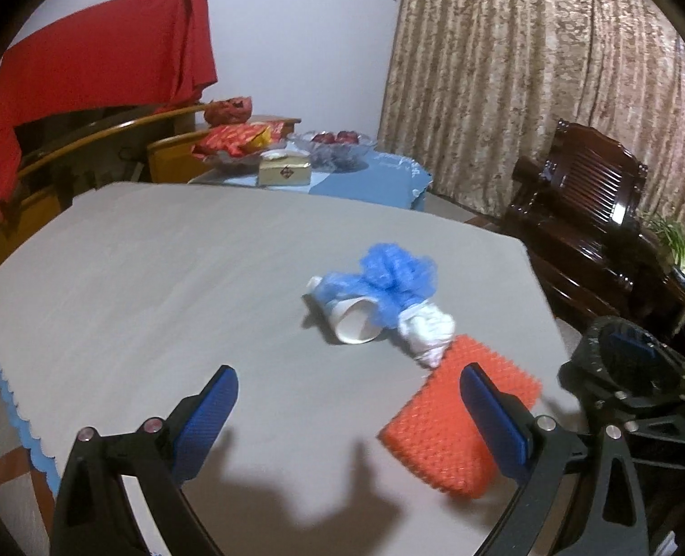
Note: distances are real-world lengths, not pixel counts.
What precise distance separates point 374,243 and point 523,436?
37.5 cm

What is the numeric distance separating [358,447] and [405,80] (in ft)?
8.598

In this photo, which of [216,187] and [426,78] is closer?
[216,187]

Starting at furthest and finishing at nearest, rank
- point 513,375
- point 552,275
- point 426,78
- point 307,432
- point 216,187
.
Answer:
1. point 426,78
2. point 552,275
3. point 216,187
4. point 513,375
5. point 307,432

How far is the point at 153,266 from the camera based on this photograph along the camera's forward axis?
335 millimetres

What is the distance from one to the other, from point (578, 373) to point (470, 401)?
0.088 m

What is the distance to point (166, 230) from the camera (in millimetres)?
418

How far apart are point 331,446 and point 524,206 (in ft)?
4.426

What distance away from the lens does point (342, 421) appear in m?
0.200

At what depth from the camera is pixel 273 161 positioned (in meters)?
0.574

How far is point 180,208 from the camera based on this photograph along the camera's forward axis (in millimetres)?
493

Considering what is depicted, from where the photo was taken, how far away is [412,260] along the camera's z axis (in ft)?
0.940

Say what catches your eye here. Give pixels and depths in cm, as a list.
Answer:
- paper cup (356,325): 25.6 cm

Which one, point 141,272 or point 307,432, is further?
point 141,272

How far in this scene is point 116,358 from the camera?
21.0 centimetres

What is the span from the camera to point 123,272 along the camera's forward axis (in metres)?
0.319

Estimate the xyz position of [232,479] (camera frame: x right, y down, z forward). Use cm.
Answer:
(-8.1, 14.5, 14.9)

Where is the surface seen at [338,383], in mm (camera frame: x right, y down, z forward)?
(-4, 92, 229)
